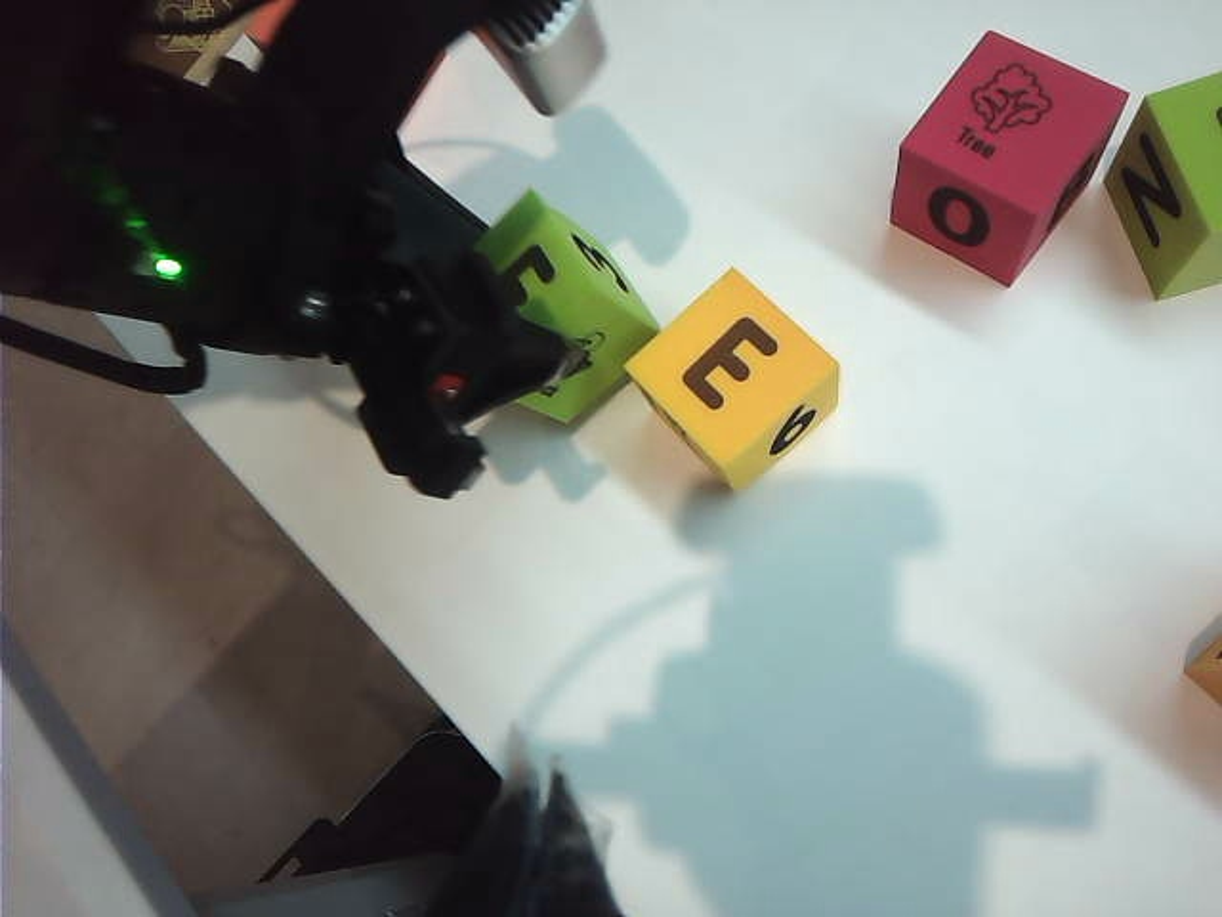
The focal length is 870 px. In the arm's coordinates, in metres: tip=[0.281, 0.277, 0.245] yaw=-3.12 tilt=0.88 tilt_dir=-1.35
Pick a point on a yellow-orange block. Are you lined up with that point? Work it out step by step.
Yellow-orange block: pixel (732, 373)
Going straight down, the gripper lands at: (741, 753)
Error right in the image ≈ 0.005 m
Error up in the image ≈ 0.118 m
Image right, in the arm's axes = (cos(yaw), sin(yaw)) = (cos(-3.12), sin(-3.12)) = (-1.000, -0.022)
Image up, in the arm's axes = (-sin(yaw), cos(yaw)) = (0.022, -1.000)
Move = error right * image right + error up * image up = 0.005 * (-1.000, -0.022) + 0.118 * (0.022, -1.000) = (-0.002, -0.118) m
Goal = tip + move = (0.281, 0.277) + (-0.002, -0.118) = (0.279, 0.159) m
Length of the move = sqrt((-0.002)^2 + (-0.118)^2) = 0.118 m
Lined up (within 0.02 m)? 0.118 >= 0.02, so no
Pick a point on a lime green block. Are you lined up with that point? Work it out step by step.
Lime green block: pixel (579, 295)
Going straight down, the gripper lands at: (741, 753)
Error right in the image ≈ -0.043 m
Error up in the image ≈ 0.141 m
Image right, in the arm's axes = (cos(yaw), sin(yaw)) = (cos(-3.12), sin(-3.12)) = (-1.000, -0.022)
Image up, in the arm's axes = (-sin(yaw), cos(yaw)) = (0.022, -1.000)
Move = error right * image right + error up * image up = -0.043 * (-1.000, -0.022) + 0.141 * (0.022, -1.000) = (0.046, -0.140) m
Goal = tip + move = (0.281, 0.277) + (0.046, -0.140) = (0.327, 0.137) m
Length of the move = sqrt(0.046^2 + (-0.140)^2) = 0.147 m
Lined up (within 0.02 m)? 0.147 >= 0.02, so no
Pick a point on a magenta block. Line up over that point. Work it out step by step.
Magenta block: pixel (1003, 151)
Going straight down, the gripper lands at: (741, 753)
Error right in the image ≈ 0.092 m
Error up in the image ≈ 0.185 m
Image right, in the arm's axes = (cos(yaw), sin(yaw)) = (cos(-3.12), sin(-3.12)) = (-1.000, -0.022)
Image up, in the arm's axes = (-sin(yaw), cos(yaw)) = (0.022, -1.000)
Move = error right * image right + error up * image up = 0.092 * (-1.000, -0.022) + 0.185 * (0.022, -1.000) = (-0.088, -0.187) m
Goal = tip + move = (0.281, 0.277) + (-0.088, -0.187) = (0.193, 0.090) m
Length of the move = sqrt((-0.088)^2 + (-0.187)^2) = 0.207 m
Already lined up (within 0.02 m)? 0.207 >= 0.02, so no
